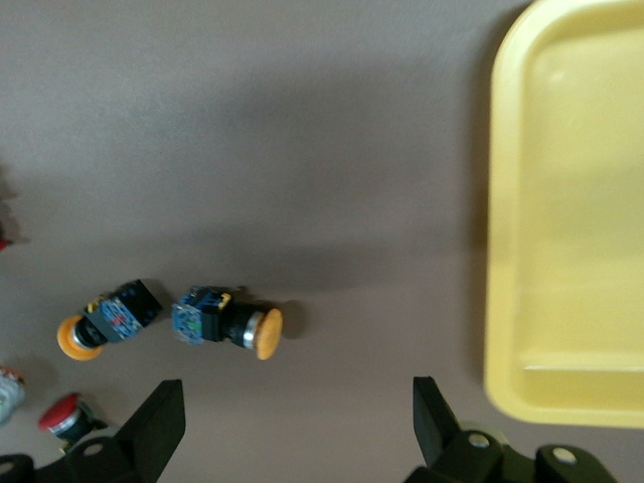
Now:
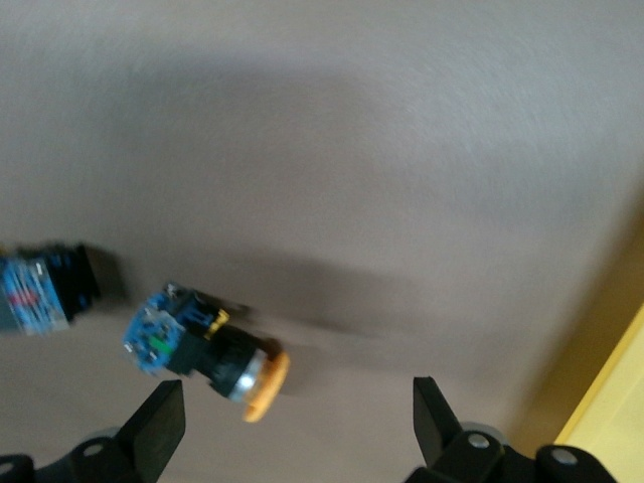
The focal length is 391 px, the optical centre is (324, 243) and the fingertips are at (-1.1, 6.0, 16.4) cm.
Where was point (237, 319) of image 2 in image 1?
[240, 296]
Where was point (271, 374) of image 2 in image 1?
[263, 324]
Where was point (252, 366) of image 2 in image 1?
[250, 323]
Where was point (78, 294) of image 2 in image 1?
[146, 310]
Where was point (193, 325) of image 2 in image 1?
[207, 307]
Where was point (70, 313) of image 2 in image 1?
[144, 322]
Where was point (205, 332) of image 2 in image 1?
[217, 310]
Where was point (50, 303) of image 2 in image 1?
[131, 319]
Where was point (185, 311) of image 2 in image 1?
[202, 300]
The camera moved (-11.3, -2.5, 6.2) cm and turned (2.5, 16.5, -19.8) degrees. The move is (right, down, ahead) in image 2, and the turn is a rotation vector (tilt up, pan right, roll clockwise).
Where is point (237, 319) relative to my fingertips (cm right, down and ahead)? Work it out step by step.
In image 1: (240, 296)
Lens distortion: small
Corrected for the turn = (240, 296) rotated by (-2.5, -16.5, 19.8) degrees = (93, 264)
Shift in x = 93 - 237 = -144 px
Pixels from centre = 93 - 324 = -231 px
Depth = (focal length * move right - pixels from centre * move ahead) / shift = (391 * (-11.3) - (-231) * 6.2) / (-144) = (-4418.3 - (-1432.2)) / (-144) = -2986.1 / (-144) = 20.7 cm
Right of the camera = (x - centre x) * depth / focal length = (237 - 324) * 20.7 / 391 = -4.6 cm
Down from the camera = (y - centre y) * depth / focal length = (319 - 243) * 20.7 / 391 = 4.0 cm
Offset = (right, down, depth) - fingertips = (-4.6, 4.0, 20.7) - (-1.1, 6.0, 16.4) = (-3.5, -2.0, 4.3) cm
If I closed now, would that point be between the fingertips? no
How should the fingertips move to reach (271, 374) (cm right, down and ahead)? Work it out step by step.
In image 1: (263, 324)
Lens distortion: small
Corrected for the turn = (263, 324) rotated by (-2.5, -16.5, 19.8) degrees = (109, 302)
Shift in x = 109 - 271 = -162 px
Pixels from centre = 109 - 324 = -215 px
Depth = (focal length * move right - pixels from centre * move ahead) / shift = (391 * (-11.3) - (-215) * 6.2) / (-162) = (-4418.3 - (-1333)) / (-162) = -3085.3 / (-162) = 19.0 cm
Right of the camera = (x - centre x) * depth / focal length = (271 - 324) * 19.0 / 391 = -2.6 cm
Down from the camera = (y - centre y) * depth / focal length = (374 - 243) * 19.0 / 391 = 6.4 cm
Offset = (right, down, depth) - fingertips = (-2.6, 6.4, 19.0) - (-1.1, 6.0, 16.4) = (-1.5, 0.4, 2.6) cm
If I closed now, would that point be between the fingertips? no
